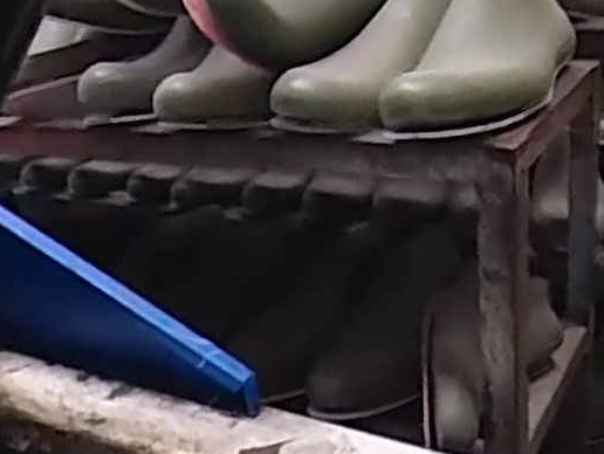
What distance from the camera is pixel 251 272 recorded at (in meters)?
0.975

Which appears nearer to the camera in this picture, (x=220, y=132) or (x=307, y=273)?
(x=220, y=132)

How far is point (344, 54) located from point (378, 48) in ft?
0.091

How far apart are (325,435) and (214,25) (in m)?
0.294

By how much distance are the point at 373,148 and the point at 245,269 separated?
394 mm

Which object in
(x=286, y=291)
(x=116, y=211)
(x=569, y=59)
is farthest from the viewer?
(x=116, y=211)

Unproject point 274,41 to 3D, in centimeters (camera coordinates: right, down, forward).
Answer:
(-1.9, -12.8, 63.3)

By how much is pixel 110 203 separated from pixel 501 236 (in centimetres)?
75.4

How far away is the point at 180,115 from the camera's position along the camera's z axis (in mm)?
657

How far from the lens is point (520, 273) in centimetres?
60.2

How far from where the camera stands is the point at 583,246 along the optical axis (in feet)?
2.703

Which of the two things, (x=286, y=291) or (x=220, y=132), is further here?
(x=286, y=291)

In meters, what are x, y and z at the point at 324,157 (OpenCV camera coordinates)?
(0.016, -0.049, 0.640)

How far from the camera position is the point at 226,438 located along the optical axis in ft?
2.141

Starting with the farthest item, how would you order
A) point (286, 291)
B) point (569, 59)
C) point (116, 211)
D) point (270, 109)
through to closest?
point (116, 211)
point (286, 291)
point (569, 59)
point (270, 109)

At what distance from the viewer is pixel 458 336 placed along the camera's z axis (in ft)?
2.257

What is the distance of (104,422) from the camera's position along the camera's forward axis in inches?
27.25

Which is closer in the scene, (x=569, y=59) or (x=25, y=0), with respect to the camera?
(x=25, y=0)

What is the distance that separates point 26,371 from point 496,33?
47.8cm

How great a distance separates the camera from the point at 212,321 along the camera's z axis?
3.108 feet

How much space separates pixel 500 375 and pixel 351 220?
393 mm

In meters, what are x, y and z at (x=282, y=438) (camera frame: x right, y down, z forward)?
(-0.014, 0.152, 0.641)

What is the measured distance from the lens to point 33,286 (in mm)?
761
